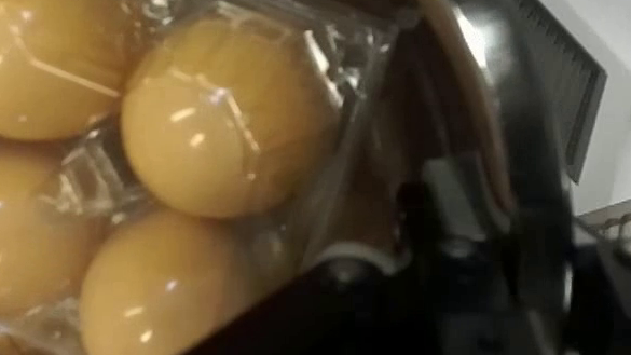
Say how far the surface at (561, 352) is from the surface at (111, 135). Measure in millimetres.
116 mm

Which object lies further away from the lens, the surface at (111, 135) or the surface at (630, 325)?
The surface at (111, 135)

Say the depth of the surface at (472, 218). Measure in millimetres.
143 mm

